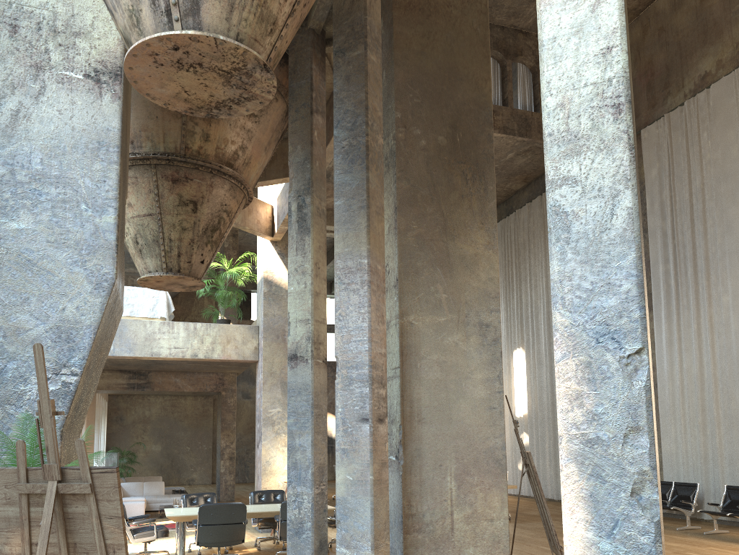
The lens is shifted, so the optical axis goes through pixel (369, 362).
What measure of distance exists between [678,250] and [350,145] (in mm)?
10555

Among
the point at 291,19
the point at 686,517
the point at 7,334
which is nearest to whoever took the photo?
the point at 291,19

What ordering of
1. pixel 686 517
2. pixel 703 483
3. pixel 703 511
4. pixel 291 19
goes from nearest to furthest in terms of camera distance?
pixel 291 19 < pixel 703 511 < pixel 686 517 < pixel 703 483

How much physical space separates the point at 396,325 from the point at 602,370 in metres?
3.69

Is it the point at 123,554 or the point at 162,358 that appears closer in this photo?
the point at 123,554

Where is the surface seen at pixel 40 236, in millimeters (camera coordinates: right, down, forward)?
(-2473, -952, 4771)

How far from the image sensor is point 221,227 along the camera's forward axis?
7916mm

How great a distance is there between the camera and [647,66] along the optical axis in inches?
576

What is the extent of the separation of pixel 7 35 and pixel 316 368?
3.88 meters

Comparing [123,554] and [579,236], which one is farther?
[123,554]

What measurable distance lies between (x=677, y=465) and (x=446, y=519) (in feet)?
31.0

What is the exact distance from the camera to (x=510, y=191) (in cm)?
1973

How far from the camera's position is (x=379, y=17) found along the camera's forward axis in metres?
5.55

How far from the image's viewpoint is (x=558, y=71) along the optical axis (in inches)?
98.1

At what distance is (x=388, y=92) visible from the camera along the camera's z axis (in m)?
6.31

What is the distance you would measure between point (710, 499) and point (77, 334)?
12.1 meters

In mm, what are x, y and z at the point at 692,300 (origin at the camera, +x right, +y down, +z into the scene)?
(6600, -1288, 12961)

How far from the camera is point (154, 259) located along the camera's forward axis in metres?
7.59

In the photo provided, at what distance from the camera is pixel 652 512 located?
219 centimetres

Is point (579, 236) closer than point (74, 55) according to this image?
Yes

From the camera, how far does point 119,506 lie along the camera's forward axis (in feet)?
9.86

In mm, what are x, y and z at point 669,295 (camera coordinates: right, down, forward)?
(6458, -1466, 13659)

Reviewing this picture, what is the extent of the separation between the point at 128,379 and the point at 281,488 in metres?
8.37
